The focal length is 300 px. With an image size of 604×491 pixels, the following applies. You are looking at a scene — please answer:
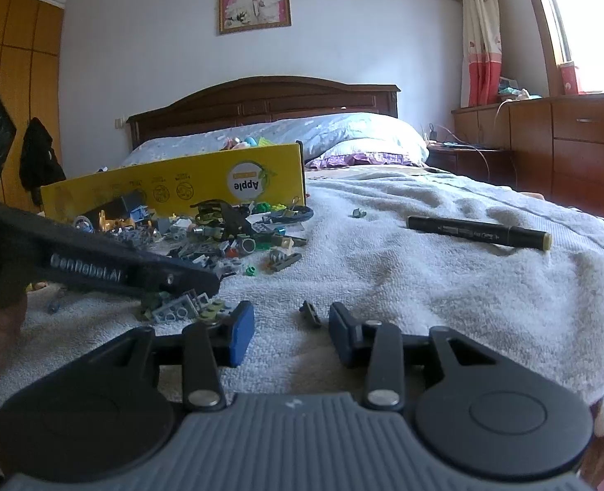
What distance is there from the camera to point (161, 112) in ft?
6.875

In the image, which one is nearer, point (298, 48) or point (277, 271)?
point (277, 271)

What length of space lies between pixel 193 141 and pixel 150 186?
5.391 feet

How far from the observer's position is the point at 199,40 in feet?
6.383

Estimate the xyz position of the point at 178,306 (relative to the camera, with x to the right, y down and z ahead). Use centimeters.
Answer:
(-6.7, 3.3, 15.6)

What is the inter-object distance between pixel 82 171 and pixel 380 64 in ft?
9.028

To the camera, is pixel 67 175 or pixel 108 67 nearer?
pixel 108 67

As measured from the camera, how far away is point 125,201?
36.3 cm

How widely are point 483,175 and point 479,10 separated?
142.2 cm

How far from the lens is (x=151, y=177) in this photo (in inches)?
16.32

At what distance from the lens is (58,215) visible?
0.435 m

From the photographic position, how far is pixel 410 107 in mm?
2081

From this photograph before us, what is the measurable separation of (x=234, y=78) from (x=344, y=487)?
96.82 inches

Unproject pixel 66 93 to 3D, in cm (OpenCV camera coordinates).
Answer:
(-226.5, -145.0, 202.8)

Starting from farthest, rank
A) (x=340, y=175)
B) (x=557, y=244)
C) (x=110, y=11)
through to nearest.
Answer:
1. (x=110, y=11)
2. (x=340, y=175)
3. (x=557, y=244)

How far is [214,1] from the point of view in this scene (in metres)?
1.830

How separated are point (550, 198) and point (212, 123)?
7.350 ft

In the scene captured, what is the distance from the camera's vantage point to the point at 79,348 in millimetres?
117

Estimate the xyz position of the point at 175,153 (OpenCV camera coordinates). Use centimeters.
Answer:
(-78.5, -56.7, 172.9)

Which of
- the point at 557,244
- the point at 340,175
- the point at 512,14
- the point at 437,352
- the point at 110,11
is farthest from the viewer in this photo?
the point at 110,11

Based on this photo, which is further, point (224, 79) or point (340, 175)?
point (224, 79)

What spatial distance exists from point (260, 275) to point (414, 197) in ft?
1.027

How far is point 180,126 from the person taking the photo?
2133 mm
